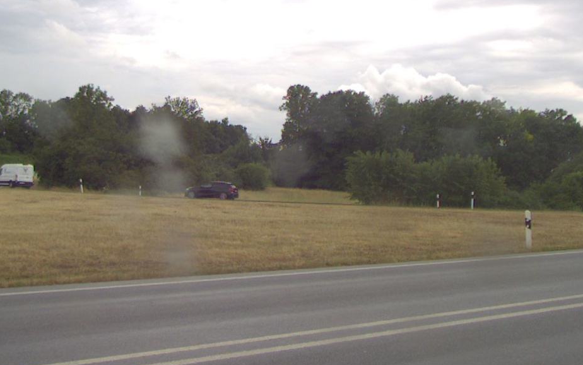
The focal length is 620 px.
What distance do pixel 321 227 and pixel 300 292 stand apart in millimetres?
11411

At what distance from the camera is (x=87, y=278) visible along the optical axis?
928 centimetres

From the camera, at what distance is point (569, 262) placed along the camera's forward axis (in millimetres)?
13392

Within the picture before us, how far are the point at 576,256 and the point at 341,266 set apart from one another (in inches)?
229

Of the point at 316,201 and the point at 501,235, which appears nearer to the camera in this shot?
the point at 501,235

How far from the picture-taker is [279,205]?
104ft

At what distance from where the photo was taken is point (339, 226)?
20747 mm

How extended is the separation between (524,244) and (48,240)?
12.2m

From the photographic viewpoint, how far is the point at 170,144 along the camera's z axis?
7108 cm

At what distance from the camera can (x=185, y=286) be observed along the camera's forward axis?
9.03m

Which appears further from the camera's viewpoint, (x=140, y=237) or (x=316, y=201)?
(x=316, y=201)

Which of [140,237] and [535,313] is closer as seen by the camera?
[535,313]

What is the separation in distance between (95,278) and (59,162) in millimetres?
63888

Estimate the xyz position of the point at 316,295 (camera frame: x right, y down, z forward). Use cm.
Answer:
(32, 150, 875)

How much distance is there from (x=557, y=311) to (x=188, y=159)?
67.8 meters

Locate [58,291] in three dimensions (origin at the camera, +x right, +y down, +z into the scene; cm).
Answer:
(-329, 148, 840)

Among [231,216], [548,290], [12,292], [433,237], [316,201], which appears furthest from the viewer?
[316,201]

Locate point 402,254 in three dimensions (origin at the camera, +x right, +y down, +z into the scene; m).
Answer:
(2.36, 1.52, 14.15)

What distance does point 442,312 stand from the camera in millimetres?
7885

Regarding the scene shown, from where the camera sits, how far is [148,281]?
29.9 ft

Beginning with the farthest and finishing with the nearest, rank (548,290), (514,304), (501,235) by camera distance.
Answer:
(501,235) > (548,290) > (514,304)

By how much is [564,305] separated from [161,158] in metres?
64.0

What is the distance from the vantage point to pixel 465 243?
17939 millimetres
